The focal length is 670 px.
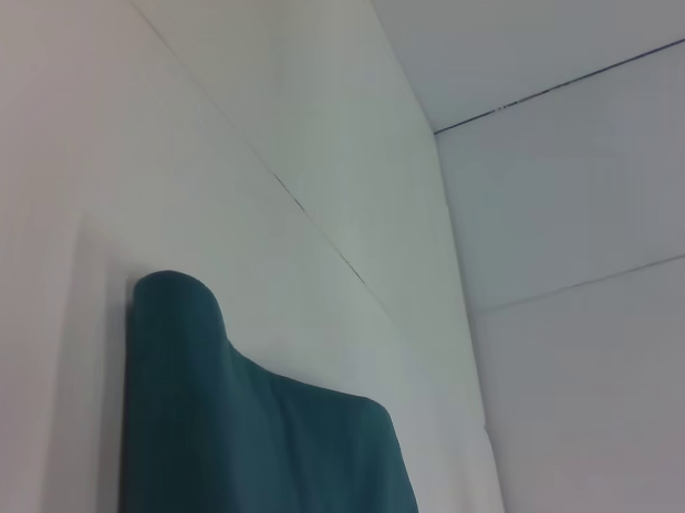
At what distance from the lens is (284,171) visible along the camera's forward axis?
1.670 ft

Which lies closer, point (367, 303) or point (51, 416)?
point (51, 416)

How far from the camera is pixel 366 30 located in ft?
3.153

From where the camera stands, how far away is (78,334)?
0.854 feet

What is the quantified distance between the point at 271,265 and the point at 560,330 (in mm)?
685

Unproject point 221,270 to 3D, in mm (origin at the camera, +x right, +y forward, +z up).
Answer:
(-67, 374, -8)

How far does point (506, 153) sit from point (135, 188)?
3.139 feet

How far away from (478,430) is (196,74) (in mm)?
659

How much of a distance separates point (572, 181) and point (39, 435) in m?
1.011

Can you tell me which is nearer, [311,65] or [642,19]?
[311,65]

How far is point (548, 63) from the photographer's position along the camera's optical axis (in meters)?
1.155

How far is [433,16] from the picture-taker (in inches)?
41.92

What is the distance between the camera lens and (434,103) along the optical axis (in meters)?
1.207

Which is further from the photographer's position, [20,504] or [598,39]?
[598,39]

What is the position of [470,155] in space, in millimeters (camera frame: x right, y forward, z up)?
(230, 1216, 182)

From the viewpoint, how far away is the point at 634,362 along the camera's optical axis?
941mm

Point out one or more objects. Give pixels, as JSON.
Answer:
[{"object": "shirt", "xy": [240, 436]}]

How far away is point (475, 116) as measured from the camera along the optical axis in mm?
1242
